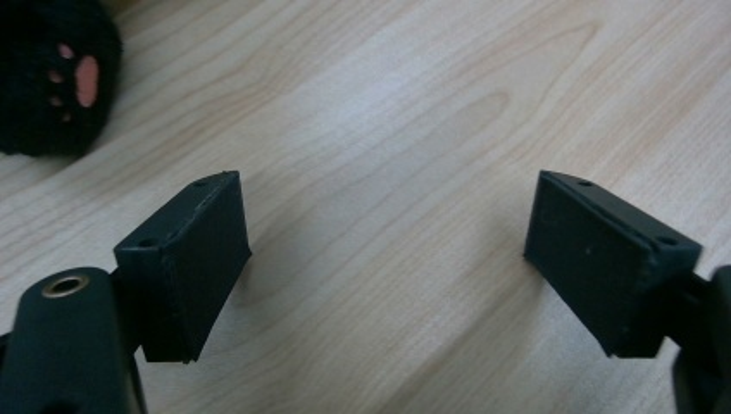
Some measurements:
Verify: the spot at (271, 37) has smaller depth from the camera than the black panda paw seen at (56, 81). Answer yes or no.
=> no
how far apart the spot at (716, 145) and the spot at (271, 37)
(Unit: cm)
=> 15.0 centimeters
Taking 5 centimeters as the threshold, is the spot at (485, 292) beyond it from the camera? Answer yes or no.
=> yes
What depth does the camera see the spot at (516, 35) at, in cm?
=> 13.3 centimeters
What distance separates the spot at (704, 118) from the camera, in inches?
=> 4.8 inches
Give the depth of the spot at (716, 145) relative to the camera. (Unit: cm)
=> 11.7 centimeters
